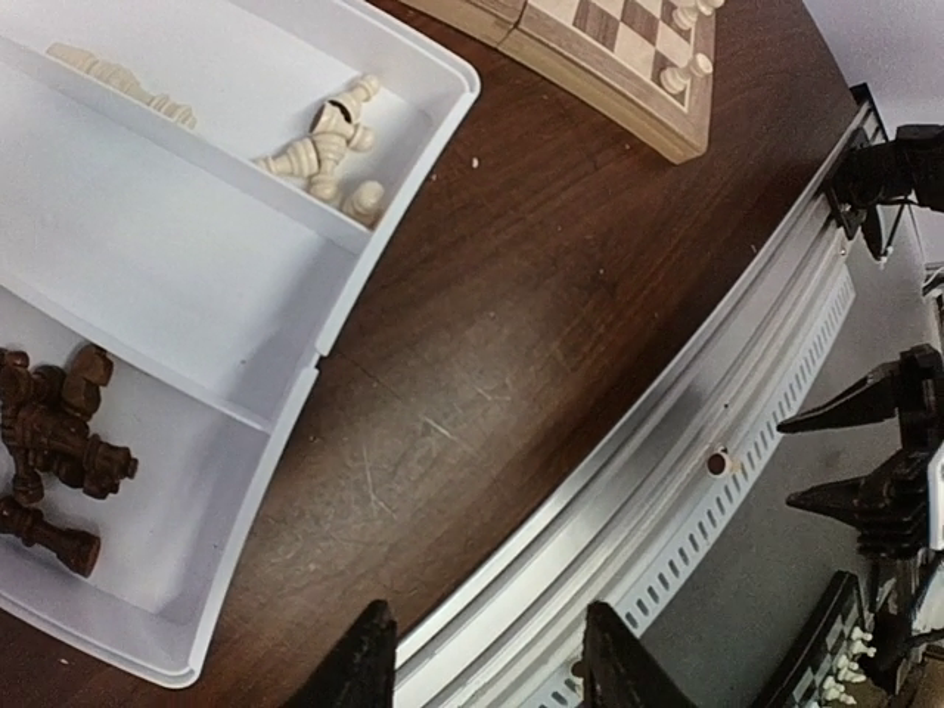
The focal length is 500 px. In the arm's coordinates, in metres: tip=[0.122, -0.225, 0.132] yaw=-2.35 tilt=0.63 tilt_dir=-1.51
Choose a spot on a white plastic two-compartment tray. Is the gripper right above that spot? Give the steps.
White plastic two-compartment tray: at (155, 250)
Spot straight below the gripper: (363, 499)
Error right in the image ≈ -0.091 m
Error up in the image ≈ 0.102 m
Image right, in the arm's axes = (cos(yaw), sin(yaw)) = (cos(-2.35), sin(-2.35)) = (-0.703, -0.711)
Image up, in the arm's axes = (-sin(yaw), cos(yaw)) = (0.711, -0.703)
Move = error right × image right + error up × image up = -0.091 × (-0.703, -0.711) + 0.102 × (0.711, -0.703) = (0.136, -0.007) m
New position = tip + move = (0.122, -0.225) + (0.136, -0.007) = (0.258, -0.232) m
Distance to move = √(0.136² + (-0.007)²) = 0.136 m
Lined up (within 0.02 m)? 0.136 ≥ 0.02, so no
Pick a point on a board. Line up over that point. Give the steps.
Board: at (605, 50)
Spot straight below the gripper: (363, 499)
Error right in the image ≈ 0.117 m
Error up in the image ≈ 0.237 m
Image right, in the arm's axes = (cos(yaw), sin(yaw)) = (cos(-2.35), sin(-2.35)) = (-0.703, -0.711)
Image up, in the arm's axes = (-sin(yaw), cos(yaw)) = (0.711, -0.703)
Move = error right × image right + error up × image up = 0.117 × (-0.703, -0.711) + 0.237 × (0.711, -0.703) = (0.086, -0.250) m
New position = tip + move = (0.122, -0.225) + (0.086, -0.250) = (0.208, -0.475) m
Distance to move = √(0.086² + (-0.250)²) = 0.264 m
Lined up before moving (within 0.02 m)? 0.264 ≥ 0.02, so no
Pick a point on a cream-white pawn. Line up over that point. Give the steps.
Cream-white pawn: at (676, 77)
Spot straight below the gripper: (363, 499)
Error right in the image ≈ 0.163 m
Error up in the image ≈ 0.232 m
Image right, in the arm's axes = (cos(yaw), sin(yaw)) = (cos(-2.35), sin(-2.35)) = (-0.703, -0.711)
Image up, in the arm's axes = (-sin(yaw), cos(yaw)) = (0.711, -0.703)
Move = error right × image right + error up × image up = 0.163 × (-0.703, -0.711) + 0.232 × (0.711, -0.703) = (0.050, -0.279) m
New position = tip + move = (0.122, -0.225) + (0.050, -0.279) = (0.172, -0.504) m
Distance to move = √(0.050² + (-0.279)²) = 0.283 m
Lined up before moving (within 0.02 m)? 0.283 ≥ 0.02, so no
